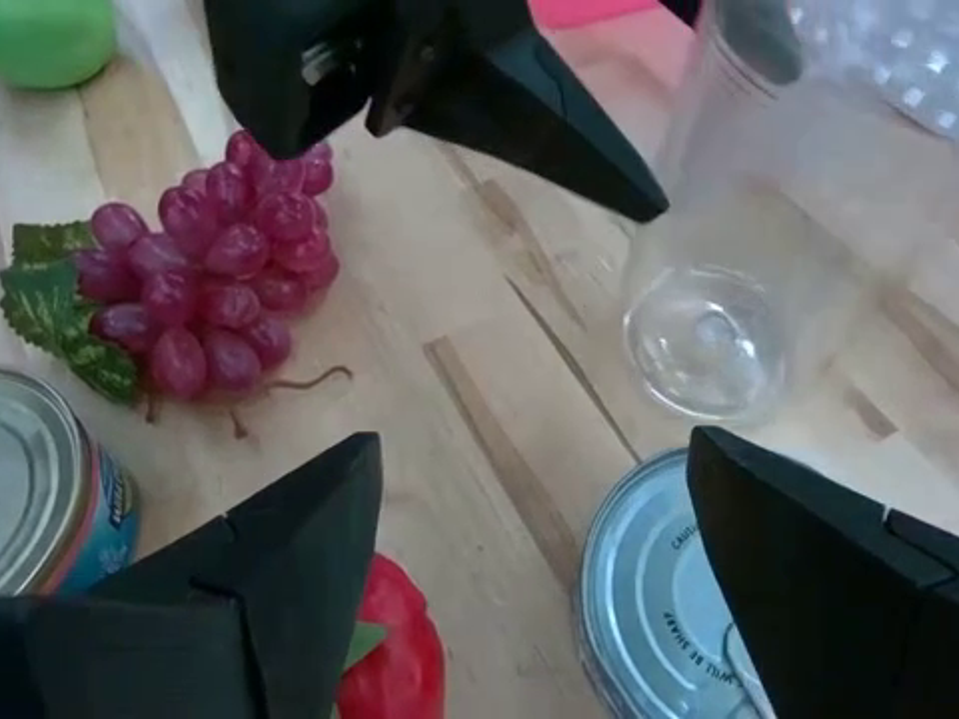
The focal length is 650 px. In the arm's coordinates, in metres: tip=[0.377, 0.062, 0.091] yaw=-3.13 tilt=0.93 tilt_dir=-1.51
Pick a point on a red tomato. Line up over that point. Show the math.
Red tomato: at (392, 686)
Spot straight below the gripper: (543, 600)
Gap right in the picture ≈ -0.033 m
Gap up in the picture ≈ -0.030 m
Picture right, in the arm's axes = (cos(yaw), sin(yaw)) = (cos(-3.13), sin(-3.13)) = (-1.000, -0.012)
Picture up, in the arm's axes = (-sin(yaw), cos(yaw)) = (0.012, -1.000)
Move = gap right × picture right + gap up × picture up = -0.033 × (-1.000, -0.012) + (-0.030) × (0.012, -1.000) = (0.033, 0.030) m
Goal = tip + move = (0.377, 0.062) + (0.033, 0.030) = (0.410, 0.092) m
Distance to move = √(0.033² + 0.030²) = 0.045 m
Already lined up (within 0.02 m)? 0.045 ≥ 0.02, so no
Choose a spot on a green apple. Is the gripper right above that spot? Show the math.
Green apple: at (36, 40)
Spot straight below the gripper: (543, 600)
Gap right in the picture ≈ -0.214 m
Gap up in the picture ≈ 0.225 m
Picture right, in the arm's axes = (cos(yaw), sin(yaw)) = (cos(-3.13), sin(-3.13)) = (-1.000, -0.012)
Picture up, in the arm's axes = (-sin(yaw), cos(yaw)) = (0.012, -1.000)
Move = gap right × picture right + gap up × picture up = -0.214 × (-1.000, -0.012) + 0.225 × (0.012, -1.000) = (0.217, -0.222) m
Goal = tip + move = (0.377, 0.062) + (0.217, -0.222) = (0.594, -0.160) m
Distance to move = √(0.217² + (-0.222)²) = 0.310 m
Lined up (within 0.02 m)? 0.310 ≥ 0.02, so no
